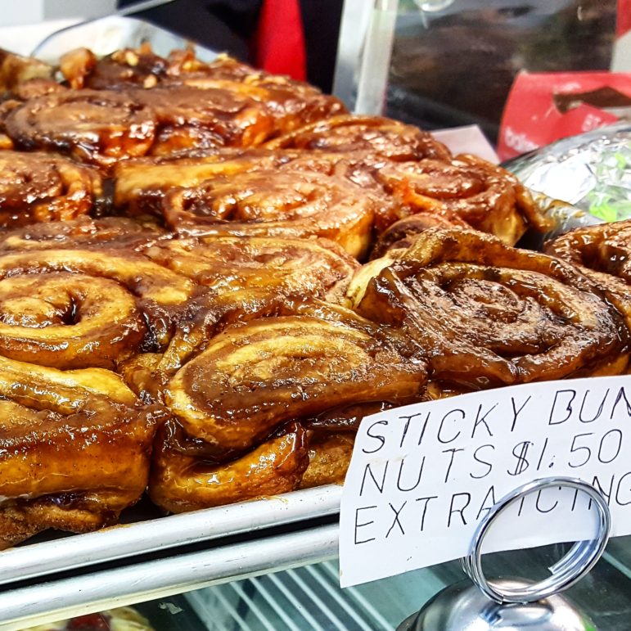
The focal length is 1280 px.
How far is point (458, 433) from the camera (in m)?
0.442
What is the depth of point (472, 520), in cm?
45.9
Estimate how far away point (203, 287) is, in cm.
51.6
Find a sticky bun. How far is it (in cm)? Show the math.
Location: (287, 374)
Endpoints: (164, 401), (422, 362)
Size in pixels = √((422 − 164)² + (401 − 362)²) = 261 px
Actual size ≈ 9.5 cm
Distance from the camera = focal length × actual size ÷ size in pixels = 1280 × 9.5 ÷ 261 = 46.6 cm
